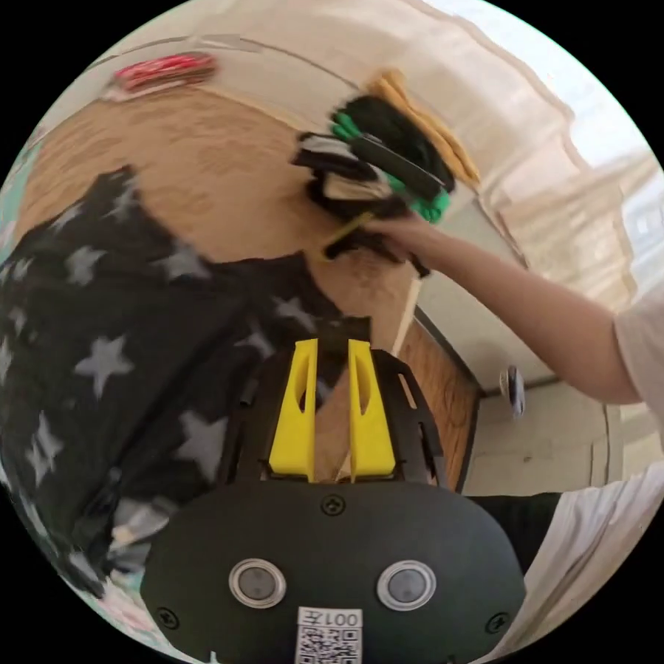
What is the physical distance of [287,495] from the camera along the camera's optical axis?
46 millimetres

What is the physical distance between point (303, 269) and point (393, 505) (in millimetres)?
285

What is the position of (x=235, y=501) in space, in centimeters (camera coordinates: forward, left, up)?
(4.3, 2.8, -4.7)

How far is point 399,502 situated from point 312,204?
42.4 cm

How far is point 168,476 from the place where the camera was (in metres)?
0.121

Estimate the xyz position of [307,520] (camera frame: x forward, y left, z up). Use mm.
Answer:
(40, 7, -48)

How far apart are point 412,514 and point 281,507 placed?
3.6 centimetres

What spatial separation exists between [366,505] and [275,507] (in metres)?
0.025

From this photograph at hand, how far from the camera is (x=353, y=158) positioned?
22.5 centimetres

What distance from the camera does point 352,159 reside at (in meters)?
0.226

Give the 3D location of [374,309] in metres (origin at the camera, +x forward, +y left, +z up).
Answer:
(0.329, -0.069, 0.037)

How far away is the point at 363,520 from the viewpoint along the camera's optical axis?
1.56 inches

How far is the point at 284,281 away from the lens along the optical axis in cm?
26.4

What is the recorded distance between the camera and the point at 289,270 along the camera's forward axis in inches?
10.80

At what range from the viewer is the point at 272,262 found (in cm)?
26.5

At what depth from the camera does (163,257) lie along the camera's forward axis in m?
0.190
